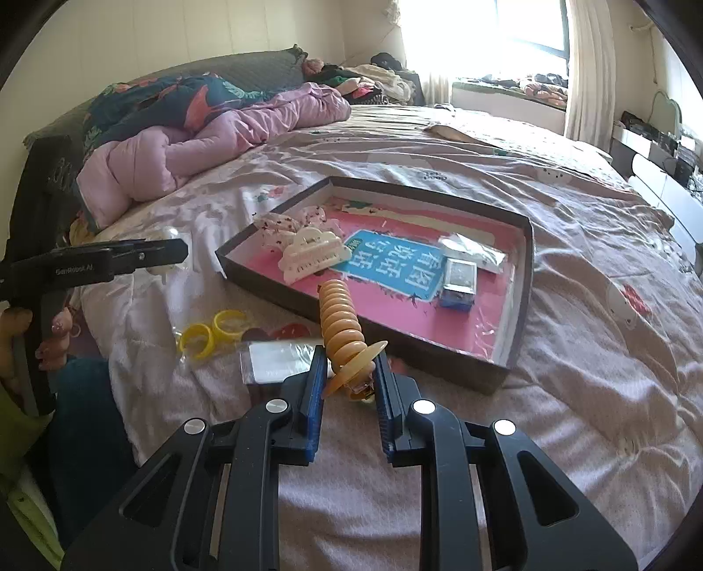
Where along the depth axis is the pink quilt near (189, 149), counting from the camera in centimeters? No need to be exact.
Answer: Roughly 65 cm.
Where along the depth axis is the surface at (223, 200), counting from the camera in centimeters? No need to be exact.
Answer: Roughly 48 cm.
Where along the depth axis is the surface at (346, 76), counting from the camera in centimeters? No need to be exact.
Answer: Roughly 171 cm.
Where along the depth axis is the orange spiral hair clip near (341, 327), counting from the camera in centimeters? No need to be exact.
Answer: Roughly 12 cm.
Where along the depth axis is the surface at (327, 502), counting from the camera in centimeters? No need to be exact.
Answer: Roughly 12 cm.
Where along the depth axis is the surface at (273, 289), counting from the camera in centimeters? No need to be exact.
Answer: Roughly 24 cm.
